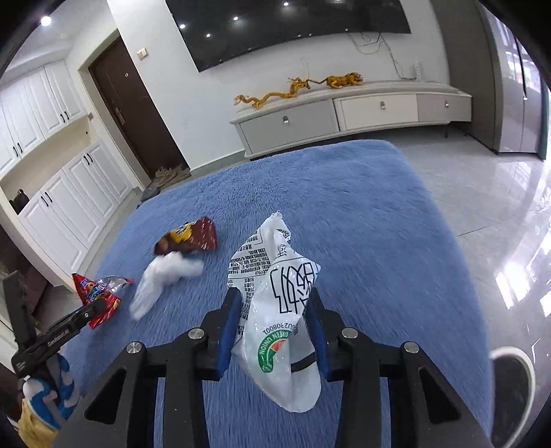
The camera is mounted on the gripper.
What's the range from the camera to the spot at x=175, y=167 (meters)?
The depth is 2.252 m.
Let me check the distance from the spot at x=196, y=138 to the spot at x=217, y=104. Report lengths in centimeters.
Looks like 34.5 cm.
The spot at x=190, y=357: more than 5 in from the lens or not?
no
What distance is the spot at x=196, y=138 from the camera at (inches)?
Somewhere near 59.4 in.
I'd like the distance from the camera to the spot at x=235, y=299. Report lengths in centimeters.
That's 10.7 cm.
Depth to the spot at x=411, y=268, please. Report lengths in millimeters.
I'd estimate 145 mm.
